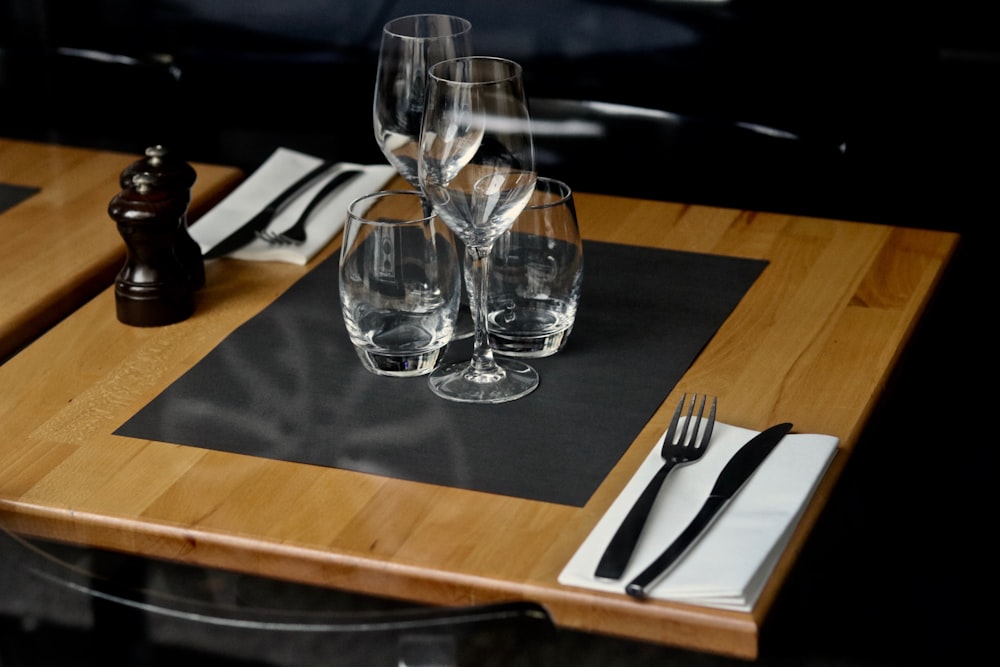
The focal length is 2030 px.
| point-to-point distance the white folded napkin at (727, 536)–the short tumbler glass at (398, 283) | 27.5 centimeters |
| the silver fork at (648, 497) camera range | 108.1 centimeters |
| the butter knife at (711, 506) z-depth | 107.7 centimeters |
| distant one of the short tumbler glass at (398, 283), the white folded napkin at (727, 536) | the short tumbler glass |
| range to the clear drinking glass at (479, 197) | 115.9 centimeters |
